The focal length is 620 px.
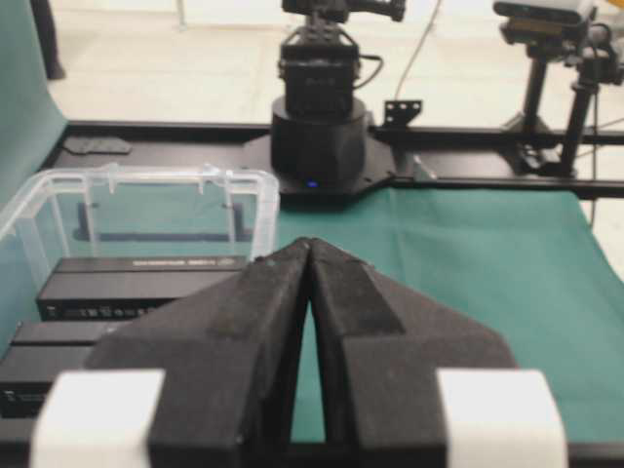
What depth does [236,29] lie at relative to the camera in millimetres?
3736

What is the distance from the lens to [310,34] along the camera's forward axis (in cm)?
67.9

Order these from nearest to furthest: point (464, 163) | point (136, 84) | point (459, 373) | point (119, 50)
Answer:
point (459, 373), point (464, 163), point (136, 84), point (119, 50)

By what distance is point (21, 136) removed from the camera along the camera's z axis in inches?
27.92

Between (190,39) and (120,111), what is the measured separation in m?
1.100

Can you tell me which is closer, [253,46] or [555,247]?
[555,247]

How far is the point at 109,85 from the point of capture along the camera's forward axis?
2888 mm

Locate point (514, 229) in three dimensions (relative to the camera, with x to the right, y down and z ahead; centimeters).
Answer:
(22.8, 0.1, 66.7)

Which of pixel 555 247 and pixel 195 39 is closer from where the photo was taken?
pixel 555 247

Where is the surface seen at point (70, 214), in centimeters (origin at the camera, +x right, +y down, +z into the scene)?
(-17.3, -1.0, 46.3)

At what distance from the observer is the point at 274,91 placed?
2.869 metres

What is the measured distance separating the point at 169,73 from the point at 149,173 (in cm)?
273.9

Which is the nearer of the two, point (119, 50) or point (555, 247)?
point (555, 247)

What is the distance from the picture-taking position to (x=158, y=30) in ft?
12.146

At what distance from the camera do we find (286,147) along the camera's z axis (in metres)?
0.698

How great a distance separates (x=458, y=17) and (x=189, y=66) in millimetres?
1593

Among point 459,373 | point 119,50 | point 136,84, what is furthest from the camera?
point 119,50

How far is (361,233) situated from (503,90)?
2511 mm

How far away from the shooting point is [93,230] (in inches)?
18.17

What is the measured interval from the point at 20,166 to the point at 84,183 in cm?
29.5

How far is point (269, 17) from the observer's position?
3526mm

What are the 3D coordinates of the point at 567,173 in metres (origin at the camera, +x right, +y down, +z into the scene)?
(0.329, -0.069, 0.767)

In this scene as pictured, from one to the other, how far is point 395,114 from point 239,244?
0.440 m
